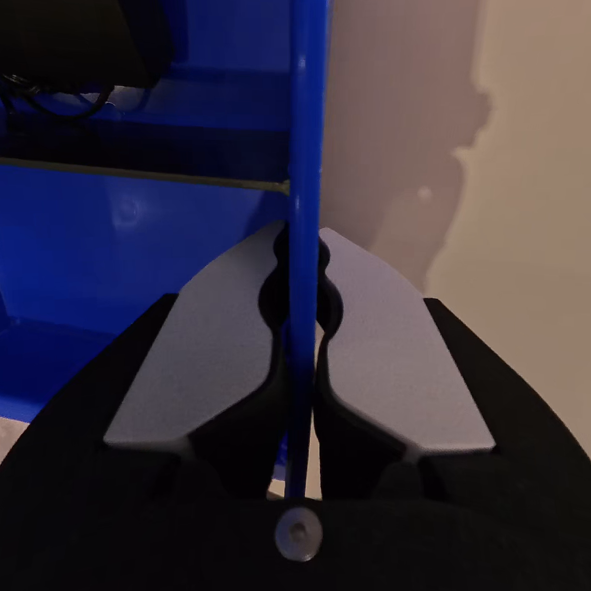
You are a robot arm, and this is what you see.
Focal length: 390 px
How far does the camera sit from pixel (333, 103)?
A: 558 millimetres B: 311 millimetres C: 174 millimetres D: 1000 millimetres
C
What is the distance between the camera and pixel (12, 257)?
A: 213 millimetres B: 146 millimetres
A
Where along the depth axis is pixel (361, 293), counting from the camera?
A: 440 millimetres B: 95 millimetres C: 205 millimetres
B
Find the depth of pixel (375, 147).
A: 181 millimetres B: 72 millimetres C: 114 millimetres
A
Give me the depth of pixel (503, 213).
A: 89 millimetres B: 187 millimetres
B
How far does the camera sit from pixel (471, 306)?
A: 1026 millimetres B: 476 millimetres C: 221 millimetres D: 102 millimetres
C
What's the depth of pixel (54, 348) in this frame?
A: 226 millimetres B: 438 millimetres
A
